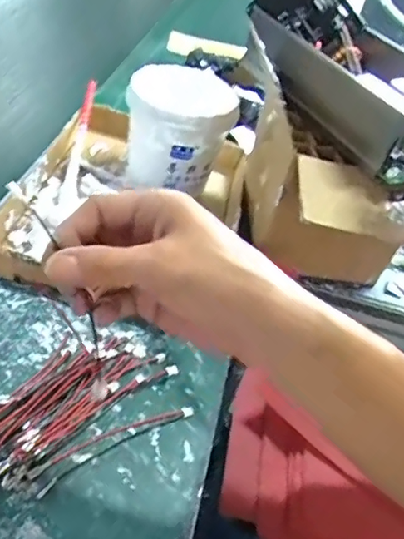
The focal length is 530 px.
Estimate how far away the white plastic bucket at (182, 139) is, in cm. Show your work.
Edges: (183, 65), (183, 192)
Actual size ≈ 15.1 cm
Size in the image = 192 - 65 = 127 px
Distance = focal length * actual size / size in the image = 530 * 15.1 / 127 = 63.0 cm
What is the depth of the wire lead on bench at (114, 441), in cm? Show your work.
Edges: (34, 495), (191, 408)
Actual size ≈ 13.8 cm
Size in the image = sqrt((191 - 34)^2 + (495 - 408)^2) = 179 px
Distance = focal length * actual size / size in the image = 530 * 13.8 / 179 = 40.9 cm
